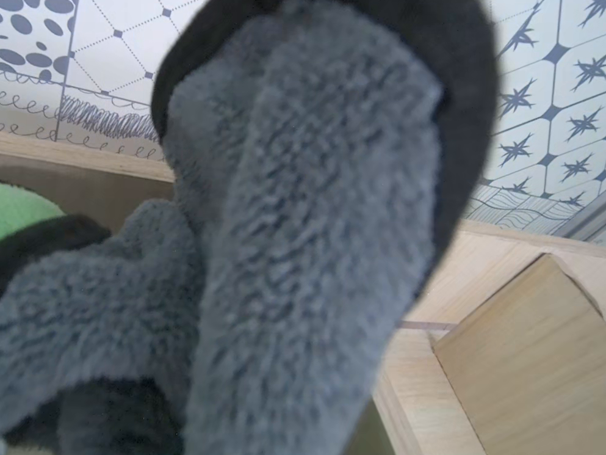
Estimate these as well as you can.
I'd like the distance from the camera to the spot at pixel x=408, y=381.
(A) 18 cm
(B) 62 cm
(C) 116 cm
(D) 33 cm
Answer: D
the depth at the spot at pixel x=526, y=273?
(A) 31 cm
(B) 98 cm
(C) 55 cm
(D) 17 cm
Answer: A
If I'm looking through this camera, how far away is the spot at pixel x=536, y=383?
(A) 30 cm
(B) 47 cm
Answer: A
Find the depth of the spot at pixel x=419, y=319.
(A) 70 cm
(B) 33 cm
Answer: B
how far away is the spot at pixel x=527, y=5 from the camera in this shot
(A) 65 cm
(B) 30 cm
(C) 44 cm
(D) 20 cm
Answer: C
Is the spot at pixel x=547, y=92 at less than 35 cm from the camera?
(A) No
(B) Yes
Answer: A
